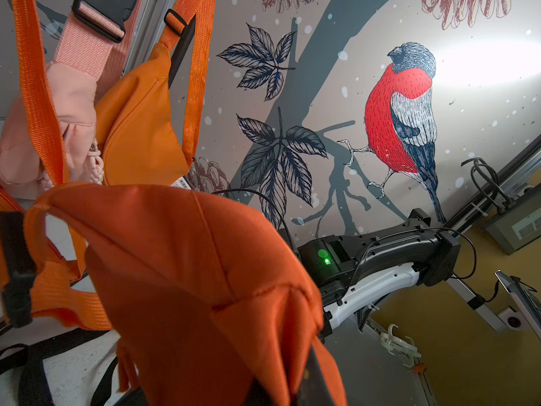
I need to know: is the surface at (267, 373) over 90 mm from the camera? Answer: nope
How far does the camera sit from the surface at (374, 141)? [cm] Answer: 59.1 cm
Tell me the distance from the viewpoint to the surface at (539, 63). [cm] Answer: 46.4 cm
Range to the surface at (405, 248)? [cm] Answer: 34.9 cm
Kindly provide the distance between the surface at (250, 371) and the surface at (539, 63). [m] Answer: 0.801 m
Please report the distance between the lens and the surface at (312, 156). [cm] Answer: 64.5 cm
